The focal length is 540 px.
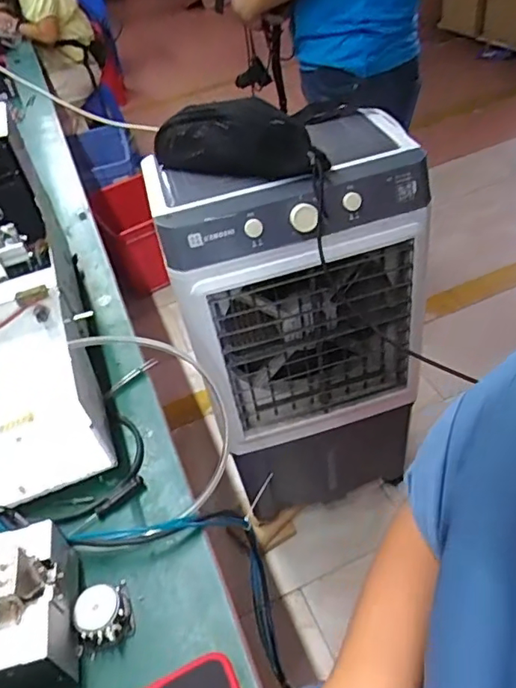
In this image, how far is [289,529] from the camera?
4.205ft

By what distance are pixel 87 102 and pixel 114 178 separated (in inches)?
27.46

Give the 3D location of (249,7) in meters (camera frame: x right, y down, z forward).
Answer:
(-0.020, -0.783, 1.262)

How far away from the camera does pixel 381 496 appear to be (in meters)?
1.289

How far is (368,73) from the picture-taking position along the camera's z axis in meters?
1.204

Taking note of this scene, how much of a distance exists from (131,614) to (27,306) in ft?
1.222

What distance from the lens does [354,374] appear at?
103.3cm

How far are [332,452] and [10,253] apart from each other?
0.757 m

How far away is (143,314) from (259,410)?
1119 millimetres

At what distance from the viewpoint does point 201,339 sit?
0.891 metres

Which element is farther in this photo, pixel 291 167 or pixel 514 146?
pixel 514 146

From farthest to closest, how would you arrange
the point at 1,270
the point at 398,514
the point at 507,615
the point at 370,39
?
the point at 370,39 → the point at 1,270 → the point at 398,514 → the point at 507,615

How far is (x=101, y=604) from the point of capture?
0.499 m

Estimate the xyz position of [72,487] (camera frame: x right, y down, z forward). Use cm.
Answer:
(-21.1, 16.4, 61.5)

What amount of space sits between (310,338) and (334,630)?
2.105 ft

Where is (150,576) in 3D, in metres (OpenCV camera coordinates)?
(-0.108, 0.234, 0.545)

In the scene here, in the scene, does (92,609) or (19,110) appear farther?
(19,110)

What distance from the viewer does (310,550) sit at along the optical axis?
124.7 cm

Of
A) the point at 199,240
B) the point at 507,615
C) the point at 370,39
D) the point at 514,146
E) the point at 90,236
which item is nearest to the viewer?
the point at 507,615

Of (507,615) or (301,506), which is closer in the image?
(507,615)

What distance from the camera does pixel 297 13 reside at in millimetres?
1218

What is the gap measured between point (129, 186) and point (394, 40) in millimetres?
1226

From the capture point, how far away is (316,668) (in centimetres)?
106.7
